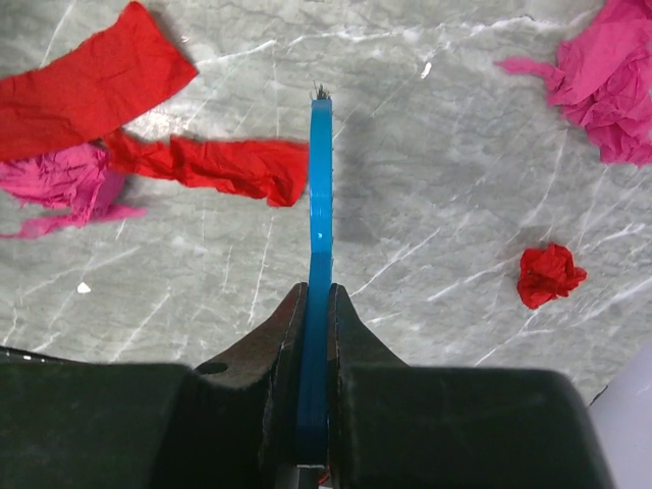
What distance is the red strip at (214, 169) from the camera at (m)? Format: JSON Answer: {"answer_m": 0.236}
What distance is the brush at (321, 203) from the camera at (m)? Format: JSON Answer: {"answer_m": 0.143}
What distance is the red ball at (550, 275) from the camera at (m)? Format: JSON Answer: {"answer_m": 0.268}
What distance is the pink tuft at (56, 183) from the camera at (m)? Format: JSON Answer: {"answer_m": 0.223}
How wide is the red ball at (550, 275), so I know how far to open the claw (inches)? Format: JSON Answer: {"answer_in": 1.5}
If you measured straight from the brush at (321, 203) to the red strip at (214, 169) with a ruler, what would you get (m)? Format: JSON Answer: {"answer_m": 0.118}
